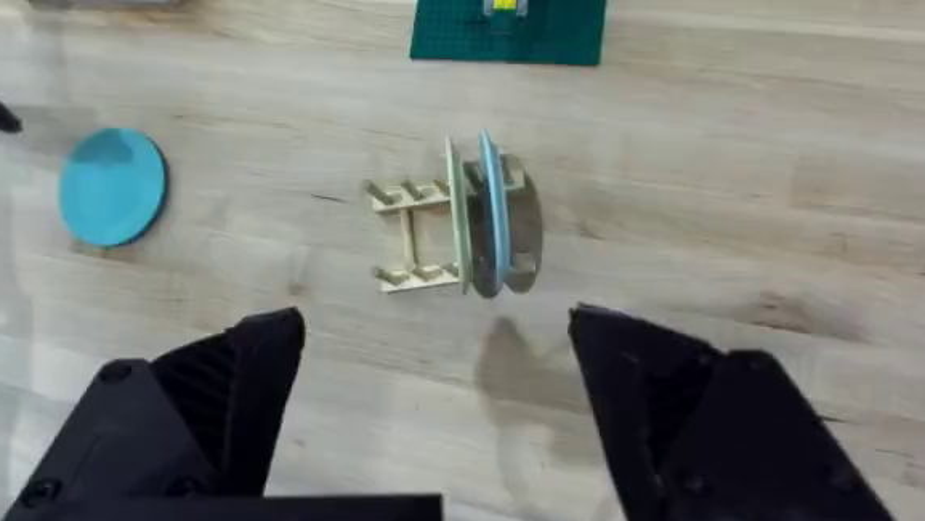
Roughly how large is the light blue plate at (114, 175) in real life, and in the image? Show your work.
Actual size ≈ 11.5 cm
Opposite edges: (113, 129), (113, 246)
Apparent size = 246 − 129 = 117 px
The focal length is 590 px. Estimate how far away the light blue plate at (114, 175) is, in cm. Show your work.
Distance = focal length × actual size / apparent size = 590 × 11.5 / 117 = 58.0 cm
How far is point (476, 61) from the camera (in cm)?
49.8
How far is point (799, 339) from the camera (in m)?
0.425
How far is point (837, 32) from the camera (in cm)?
44.1
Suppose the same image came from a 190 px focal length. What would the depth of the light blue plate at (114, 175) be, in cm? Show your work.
Distance = focal length × actual size / apparent size = 190 × 11.5 / 117 = 18.7 cm
